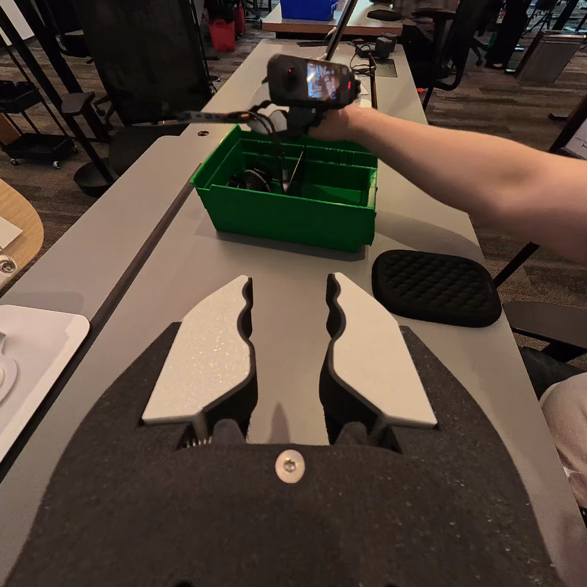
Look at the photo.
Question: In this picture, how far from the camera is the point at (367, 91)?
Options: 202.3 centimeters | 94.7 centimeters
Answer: 94.7 centimeters

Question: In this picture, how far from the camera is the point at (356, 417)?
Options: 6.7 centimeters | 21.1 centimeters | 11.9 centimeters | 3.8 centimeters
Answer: 6.7 centimeters

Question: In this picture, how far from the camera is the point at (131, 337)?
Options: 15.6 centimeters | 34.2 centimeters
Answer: 34.2 centimeters

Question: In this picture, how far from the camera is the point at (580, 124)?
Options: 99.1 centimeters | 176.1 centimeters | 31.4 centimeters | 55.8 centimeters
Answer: 55.8 centimeters

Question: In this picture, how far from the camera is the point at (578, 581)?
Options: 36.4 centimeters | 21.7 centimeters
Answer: 21.7 centimeters

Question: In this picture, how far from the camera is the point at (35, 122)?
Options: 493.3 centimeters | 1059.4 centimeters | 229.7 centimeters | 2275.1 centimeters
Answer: 229.7 centimeters

